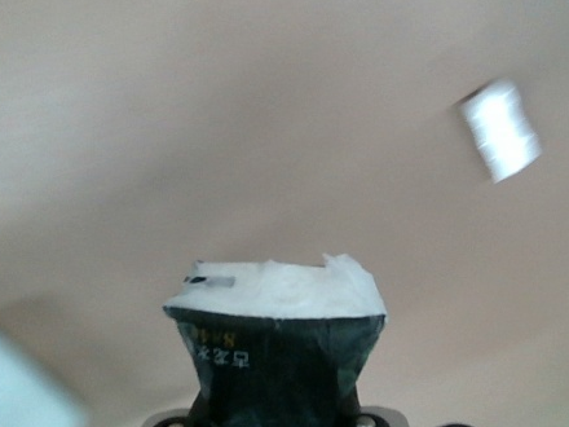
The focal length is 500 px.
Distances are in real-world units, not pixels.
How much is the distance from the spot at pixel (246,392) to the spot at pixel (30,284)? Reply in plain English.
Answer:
The vector from the spot at pixel (246,392) to the spot at pixel (30,284) has a length of 14.2 inches.
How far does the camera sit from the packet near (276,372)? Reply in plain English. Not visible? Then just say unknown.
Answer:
From the lens, the packet near (276,372) is about 4.4 inches away.
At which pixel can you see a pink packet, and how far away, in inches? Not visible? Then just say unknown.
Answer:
unknown
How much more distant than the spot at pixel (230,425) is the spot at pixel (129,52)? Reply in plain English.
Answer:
Depth-wise, the spot at pixel (129,52) exceeds the spot at pixel (230,425) by 8.2 inches.
